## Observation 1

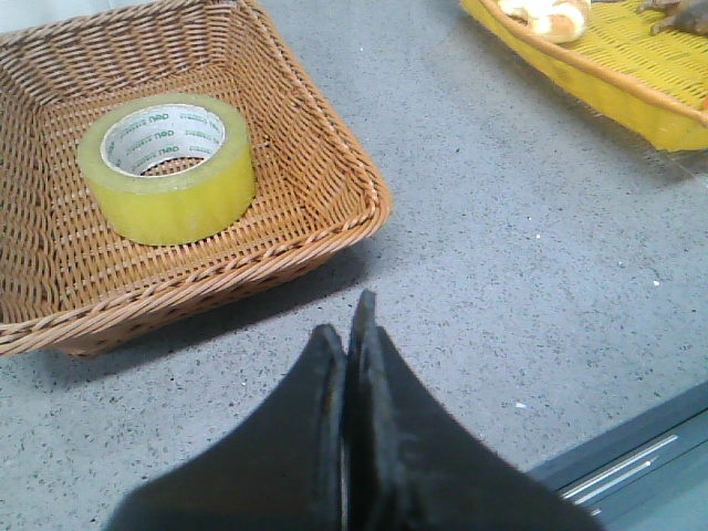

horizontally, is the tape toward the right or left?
left
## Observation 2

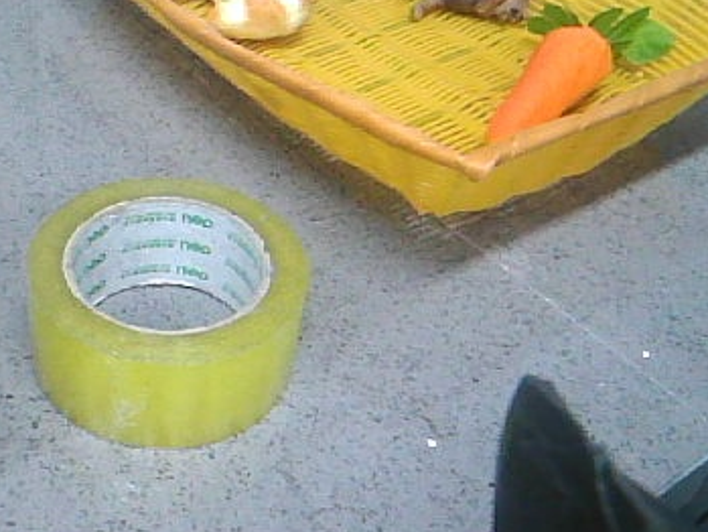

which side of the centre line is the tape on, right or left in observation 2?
left
